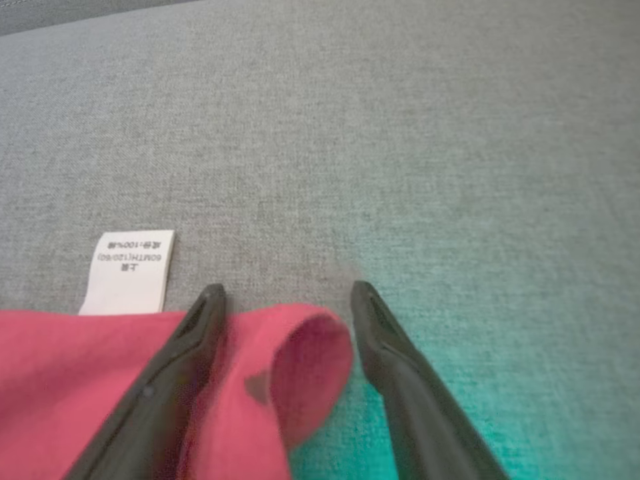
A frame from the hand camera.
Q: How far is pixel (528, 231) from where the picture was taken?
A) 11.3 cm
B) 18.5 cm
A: A
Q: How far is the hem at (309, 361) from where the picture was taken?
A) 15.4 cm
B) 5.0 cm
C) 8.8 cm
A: C
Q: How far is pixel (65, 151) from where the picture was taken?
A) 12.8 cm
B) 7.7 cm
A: A
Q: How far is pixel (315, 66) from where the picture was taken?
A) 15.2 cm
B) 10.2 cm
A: A
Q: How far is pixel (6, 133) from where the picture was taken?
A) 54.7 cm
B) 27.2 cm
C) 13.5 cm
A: C
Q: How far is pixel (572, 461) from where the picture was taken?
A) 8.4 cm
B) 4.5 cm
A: A
